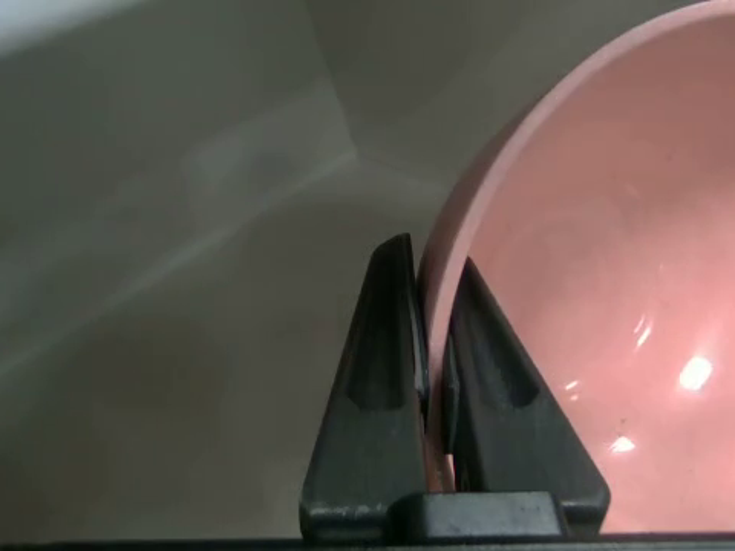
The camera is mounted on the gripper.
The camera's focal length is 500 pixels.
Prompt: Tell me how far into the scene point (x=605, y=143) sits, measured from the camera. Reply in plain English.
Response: Maybe 13.2 centimeters.

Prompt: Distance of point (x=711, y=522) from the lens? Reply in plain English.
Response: About 14.3 centimeters from the camera.

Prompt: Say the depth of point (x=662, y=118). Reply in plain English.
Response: I'd estimate 12.8 centimeters.

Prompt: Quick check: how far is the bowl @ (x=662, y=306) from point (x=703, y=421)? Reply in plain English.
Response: Looks like 3.8 centimeters.

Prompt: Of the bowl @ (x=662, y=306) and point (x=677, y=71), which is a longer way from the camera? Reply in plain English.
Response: the bowl @ (x=662, y=306)

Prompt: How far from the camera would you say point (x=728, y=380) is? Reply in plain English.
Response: Maybe 15.6 centimeters.

